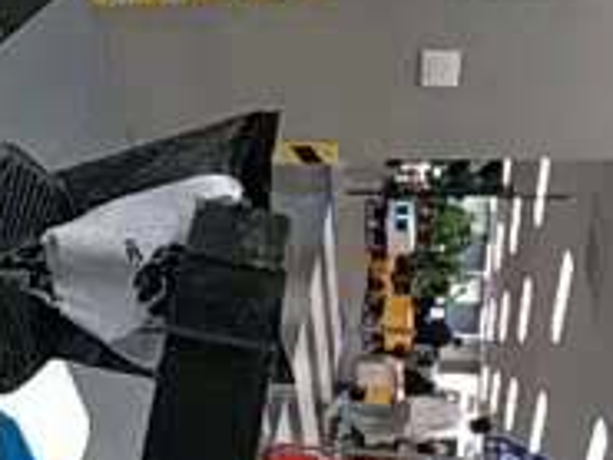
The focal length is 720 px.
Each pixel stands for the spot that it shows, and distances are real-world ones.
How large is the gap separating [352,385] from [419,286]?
4.438ft

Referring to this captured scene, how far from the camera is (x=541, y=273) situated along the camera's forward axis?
7596mm

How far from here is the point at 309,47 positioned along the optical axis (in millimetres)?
2437

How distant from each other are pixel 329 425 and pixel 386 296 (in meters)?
1.69

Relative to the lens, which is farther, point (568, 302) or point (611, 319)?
point (568, 302)

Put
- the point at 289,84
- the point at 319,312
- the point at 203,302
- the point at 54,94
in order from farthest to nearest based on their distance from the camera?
the point at 319,312, the point at 289,84, the point at 54,94, the point at 203,302

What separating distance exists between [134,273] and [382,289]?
26.254ft

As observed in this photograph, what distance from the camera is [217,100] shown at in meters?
2.62

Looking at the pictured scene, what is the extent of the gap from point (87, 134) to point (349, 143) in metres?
0.92

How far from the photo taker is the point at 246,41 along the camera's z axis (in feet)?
8.05

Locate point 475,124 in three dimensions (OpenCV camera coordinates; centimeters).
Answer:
(58.6, -36.6, 252.2)

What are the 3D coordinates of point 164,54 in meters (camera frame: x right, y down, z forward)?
(-0.499, -0.611, 2.535)

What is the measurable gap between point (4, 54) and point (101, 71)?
541 millimetres

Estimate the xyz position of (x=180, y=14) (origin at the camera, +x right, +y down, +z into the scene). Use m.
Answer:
(-0.424, -0.721, 2.443)

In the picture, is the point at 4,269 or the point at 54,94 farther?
the point at 54,94

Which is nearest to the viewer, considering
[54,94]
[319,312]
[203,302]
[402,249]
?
[203,302]

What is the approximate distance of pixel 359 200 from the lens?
7.77 meters

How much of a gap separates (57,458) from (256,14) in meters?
1.87

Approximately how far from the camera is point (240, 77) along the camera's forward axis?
2548 mm

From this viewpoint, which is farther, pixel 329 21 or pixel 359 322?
pixel 359 322

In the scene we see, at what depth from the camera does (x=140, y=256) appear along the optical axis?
0.20 metres

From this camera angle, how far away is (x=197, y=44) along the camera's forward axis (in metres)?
2.49

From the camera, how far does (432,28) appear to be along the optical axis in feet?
7.69
